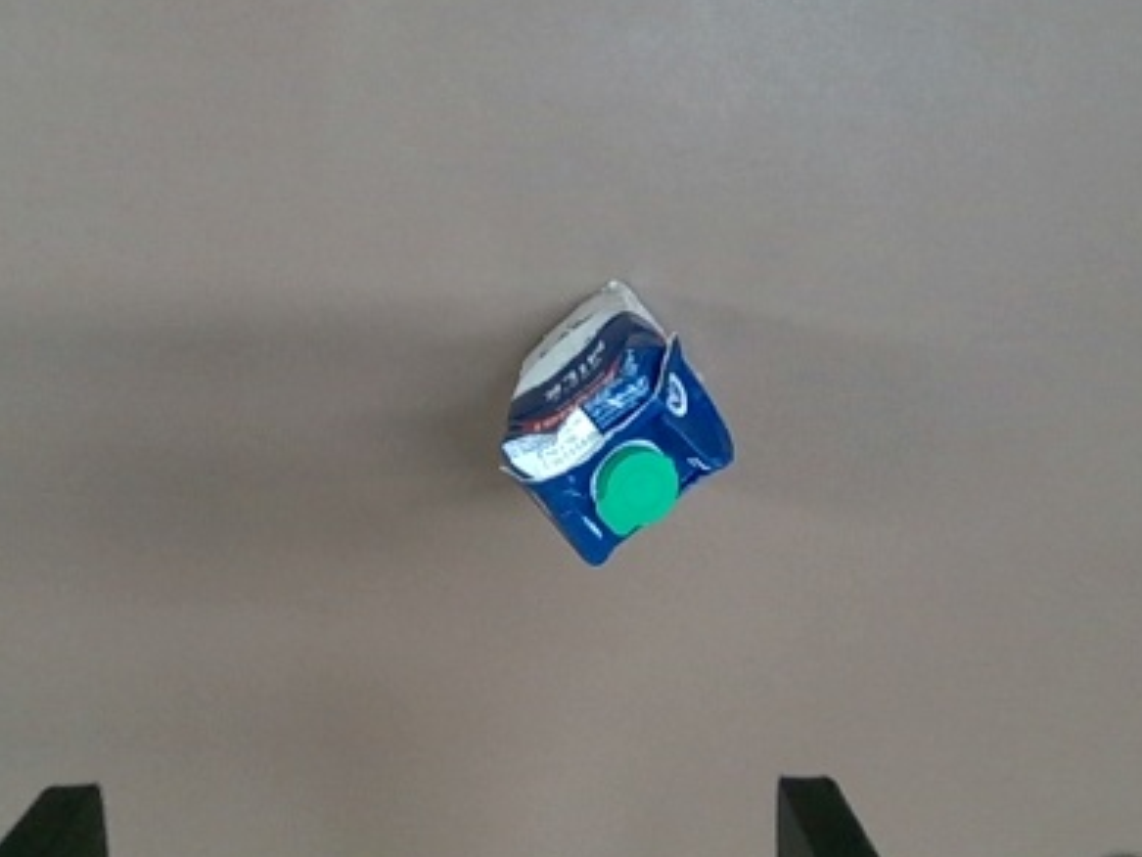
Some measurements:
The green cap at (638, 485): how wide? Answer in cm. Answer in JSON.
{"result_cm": 3}

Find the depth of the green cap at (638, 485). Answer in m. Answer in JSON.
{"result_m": 0.44}

